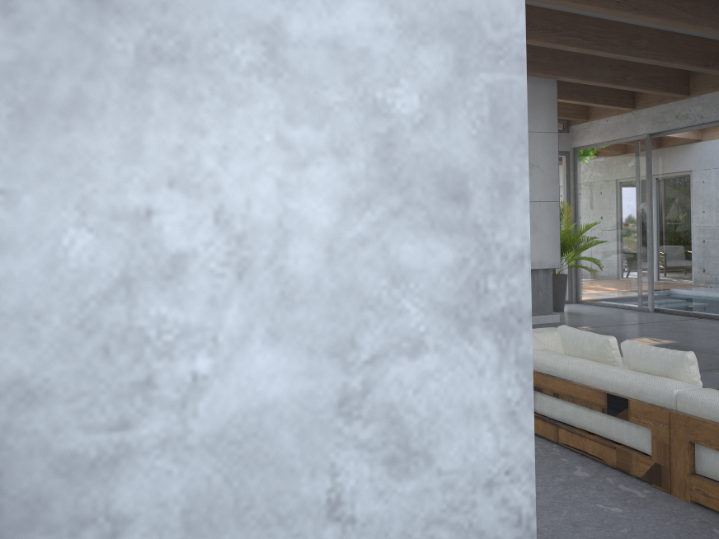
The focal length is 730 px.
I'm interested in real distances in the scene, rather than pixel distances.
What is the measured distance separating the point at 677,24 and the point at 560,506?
5659 millimetres

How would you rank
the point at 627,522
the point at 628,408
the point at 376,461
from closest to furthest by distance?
the point at 376,461 < the point at 627,522 < the point at 628,408

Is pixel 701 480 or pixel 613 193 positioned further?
pixel 613 193

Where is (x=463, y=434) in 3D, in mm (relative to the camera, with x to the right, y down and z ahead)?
(91, 144, 644)

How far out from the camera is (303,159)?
1.91 feet

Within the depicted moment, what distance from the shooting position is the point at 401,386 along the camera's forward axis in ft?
2.04

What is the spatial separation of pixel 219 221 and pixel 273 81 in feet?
0.39

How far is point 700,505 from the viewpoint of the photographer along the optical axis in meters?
3.52

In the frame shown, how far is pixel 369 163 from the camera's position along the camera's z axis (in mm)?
604

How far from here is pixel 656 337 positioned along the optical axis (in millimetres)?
8800

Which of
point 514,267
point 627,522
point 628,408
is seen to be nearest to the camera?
point 514,267

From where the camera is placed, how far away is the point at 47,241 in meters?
0.52

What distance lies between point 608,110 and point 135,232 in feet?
40.7

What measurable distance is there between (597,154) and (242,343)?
1264cm

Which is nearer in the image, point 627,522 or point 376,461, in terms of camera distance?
point 376,461

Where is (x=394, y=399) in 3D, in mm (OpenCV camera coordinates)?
(29, 109, 619)

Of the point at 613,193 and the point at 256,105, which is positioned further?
the point at 613,193

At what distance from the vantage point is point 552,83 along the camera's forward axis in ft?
33.7

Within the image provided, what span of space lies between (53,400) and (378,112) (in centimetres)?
34

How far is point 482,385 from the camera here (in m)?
0.65

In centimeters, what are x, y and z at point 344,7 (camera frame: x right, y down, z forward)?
(-1, -21, 59)

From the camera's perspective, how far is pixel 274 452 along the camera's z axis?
583 millimetres

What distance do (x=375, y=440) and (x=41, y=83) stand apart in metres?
0.38
